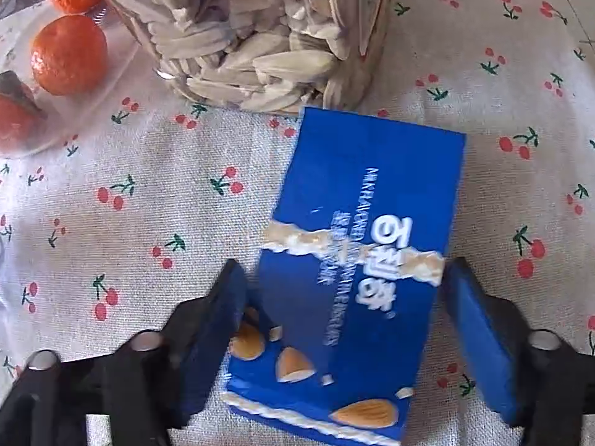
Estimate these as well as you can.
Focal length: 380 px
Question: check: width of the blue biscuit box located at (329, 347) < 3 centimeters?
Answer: nope

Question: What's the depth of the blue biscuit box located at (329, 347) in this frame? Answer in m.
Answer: about 0.095 meters

